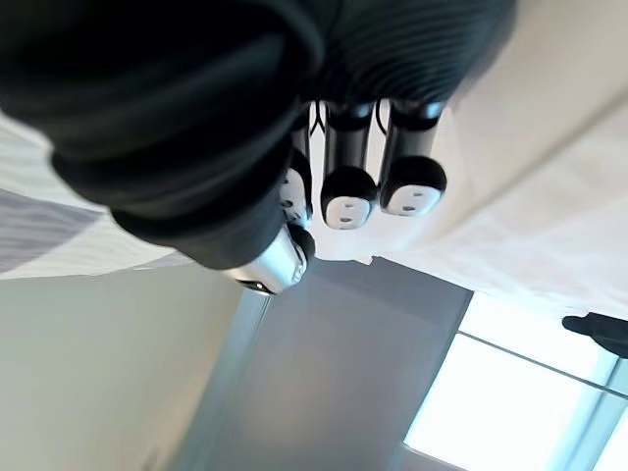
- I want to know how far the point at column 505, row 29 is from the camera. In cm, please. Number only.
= 9.3
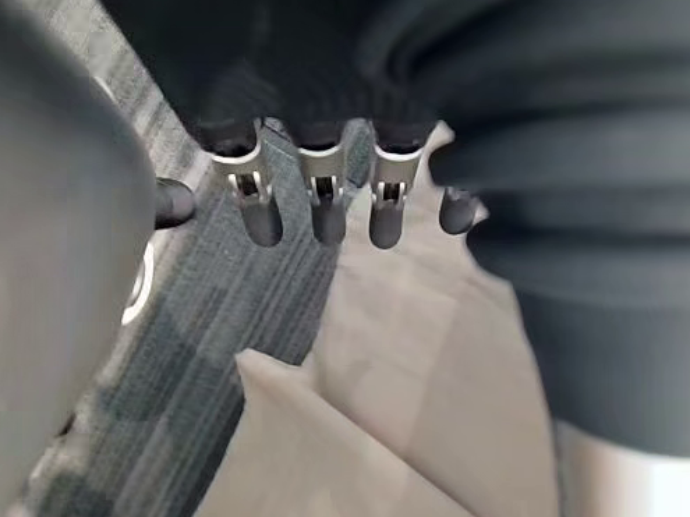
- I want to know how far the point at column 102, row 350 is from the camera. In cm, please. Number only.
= 18.9
